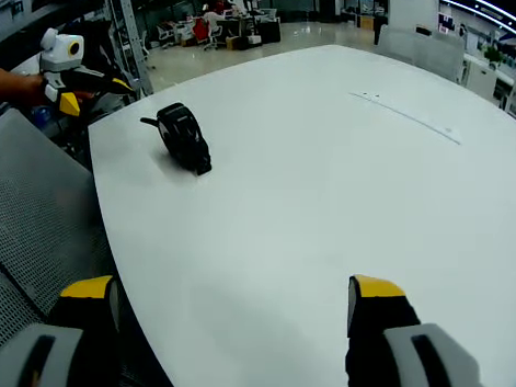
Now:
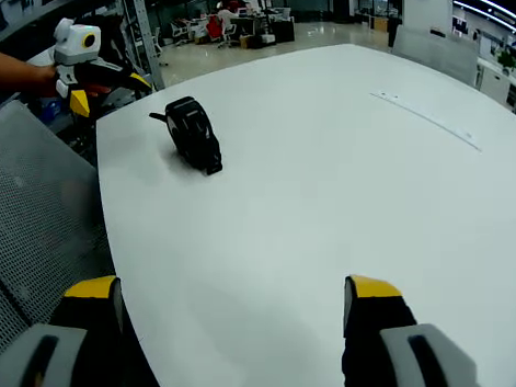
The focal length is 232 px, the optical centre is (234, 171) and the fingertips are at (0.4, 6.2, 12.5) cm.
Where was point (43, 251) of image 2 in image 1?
[46, 251]
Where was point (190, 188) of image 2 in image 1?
[182, 189]
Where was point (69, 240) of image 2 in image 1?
[71, 241]
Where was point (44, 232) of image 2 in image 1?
[47, 234]
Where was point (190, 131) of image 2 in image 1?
[181, 135]
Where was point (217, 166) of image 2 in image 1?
[206, 167]
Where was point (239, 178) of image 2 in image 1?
[230, 179]
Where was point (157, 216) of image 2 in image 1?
[153, 216]
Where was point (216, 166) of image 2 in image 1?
[205, 166]
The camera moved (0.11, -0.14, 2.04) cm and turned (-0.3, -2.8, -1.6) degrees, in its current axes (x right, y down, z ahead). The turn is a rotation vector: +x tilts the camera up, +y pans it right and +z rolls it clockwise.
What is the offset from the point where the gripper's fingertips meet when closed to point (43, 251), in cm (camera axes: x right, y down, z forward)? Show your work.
Match in image 1: (46, 251)
Lens distortion: too large to triangulate
Depth by eye ≈ 16.2 cm
Right of the camera ≈ -19.0 cm
Down from the camera ≈ 8.0 cm
From the fingertips = (right, down, depth) - fingertips = (-19.0, 8.0, 16.2) - (0.4, 6.2, 12.5) = (-19.4, 1.8, 3.7) cm
If I closed now, would that point be between the fingertips? no
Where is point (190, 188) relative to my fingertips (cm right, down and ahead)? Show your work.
Match in image 1: (182, 189)
Lens distortion: small
Corrected for the turn = (182, 189) rotated by (0.3, 2.8, 1.6) degrees = (193, 186)
Disparity in x = 193 - 190 = 3 px, too small to triangulate
Depth by eye ≈ 29.3 cm
Right of the camera = (x - centre x) × depth / focal length = (190 - 234) × 29.3 / 232 = -5.6 cm
Down from the camera = (y - centre y) × depth / focal length = (188 - 171) × 29.3 / 232 = 2.1 cm
From the fingertips = (right, down, depth) - fingertips = (-5.6, 2.1, 29.3) - (0.4, 6.2, 12.5) = (-6.0, -4.1, 16.8) cm
If I closed now, would that point be between the fingertips? no
